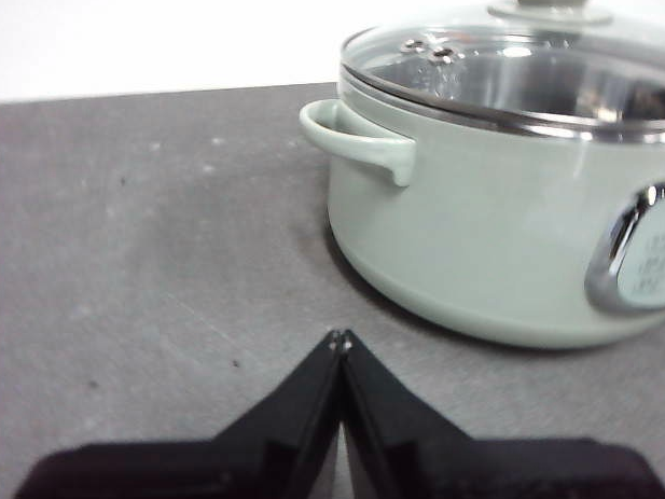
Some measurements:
### How far does the camera sit from point [449, 357]?
Seen from the camera, point [449, 357] lies at a depth of 11.2 in.

### For this photo, is point [275, 295] or point [459, 128] closer to the camera?
Weighing point [275, 295] against point [459, 128] for camera distance, the nearer is point [459, 128].

### camera to point [109, 259] distance pls
Point [109, 259] appears at a camera distance of 14.0 in.

### What's the z-distance of point [319, 250] from the camera?
The distance from the camera to point [319, 250] is 14.6 in.

### Need to know the nearer one: point [592, 484] or point [495, 127].
Point [592, 484] and point [495, 127] differ in depth, and the closer of them is point [592, 484].

### Distance between point [275, 295] and point [495, 127] please
The 3D distance between point [275, 295] and point [495, 127] comes to 7.1 in.

